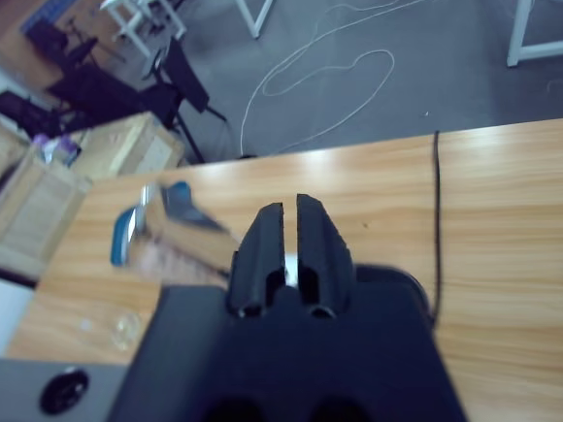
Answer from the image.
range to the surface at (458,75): 1.574 m
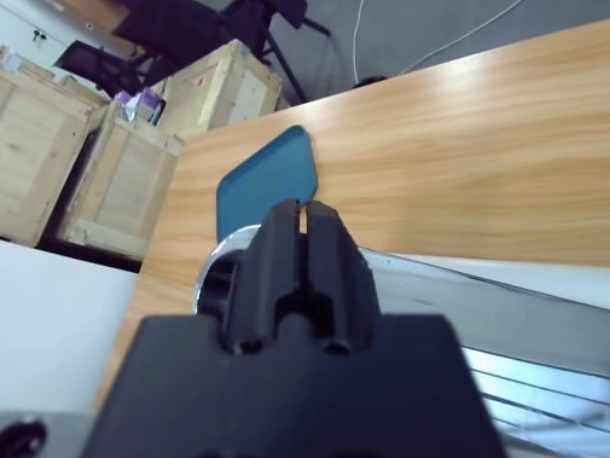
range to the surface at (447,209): 0.418 m
